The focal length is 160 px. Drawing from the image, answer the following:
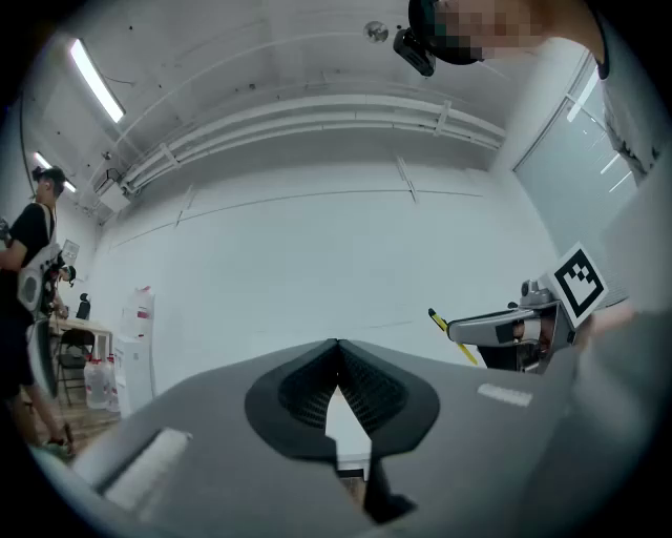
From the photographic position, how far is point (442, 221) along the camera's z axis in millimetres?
1158

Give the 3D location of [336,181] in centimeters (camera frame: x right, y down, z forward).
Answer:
(0.0, -77.2, 131.6)

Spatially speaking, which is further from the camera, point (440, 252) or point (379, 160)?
point (379, 160)

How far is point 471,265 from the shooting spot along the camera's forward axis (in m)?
1.020

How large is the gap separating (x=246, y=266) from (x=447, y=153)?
101.84 inches

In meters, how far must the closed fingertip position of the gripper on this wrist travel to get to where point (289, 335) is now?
0.913

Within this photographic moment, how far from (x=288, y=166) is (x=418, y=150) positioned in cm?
152.3

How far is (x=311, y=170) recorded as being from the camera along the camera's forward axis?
1.395 metres

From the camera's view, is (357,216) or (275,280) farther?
(357,216)

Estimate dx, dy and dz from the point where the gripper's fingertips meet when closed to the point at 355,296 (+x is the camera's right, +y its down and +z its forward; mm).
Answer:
(110, 131, 862)

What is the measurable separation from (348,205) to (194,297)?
1415 millimetres

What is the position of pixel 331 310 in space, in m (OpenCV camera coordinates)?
(-0.032, 0.264, 0.946)

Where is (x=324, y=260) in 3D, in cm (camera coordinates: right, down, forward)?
(-7.8, -4.9, 105.8)

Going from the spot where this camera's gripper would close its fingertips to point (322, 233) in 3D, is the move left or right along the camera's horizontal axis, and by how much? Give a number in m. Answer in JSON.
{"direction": "left", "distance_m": 0.107}

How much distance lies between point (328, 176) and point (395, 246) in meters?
0.907

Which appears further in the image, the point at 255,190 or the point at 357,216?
the point at 255,190

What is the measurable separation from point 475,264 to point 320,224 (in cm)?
126.1

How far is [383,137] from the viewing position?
5.126ft

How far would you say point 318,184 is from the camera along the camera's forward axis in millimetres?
1302

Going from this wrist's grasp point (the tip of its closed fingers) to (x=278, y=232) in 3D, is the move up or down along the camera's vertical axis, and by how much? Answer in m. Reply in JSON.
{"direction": "up", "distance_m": 0.315}

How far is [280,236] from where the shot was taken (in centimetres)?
112.8

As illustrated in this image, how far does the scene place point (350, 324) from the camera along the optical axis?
0.915 metres

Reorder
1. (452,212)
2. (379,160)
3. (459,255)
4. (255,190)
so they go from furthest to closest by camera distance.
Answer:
(379,160) → (255,190) → (452,212) → (459,255)

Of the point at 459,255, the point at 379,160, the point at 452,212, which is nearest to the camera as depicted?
the point at 459,255

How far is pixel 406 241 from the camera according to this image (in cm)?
109.7

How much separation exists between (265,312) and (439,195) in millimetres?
1744

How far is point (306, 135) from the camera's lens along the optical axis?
1.546 m
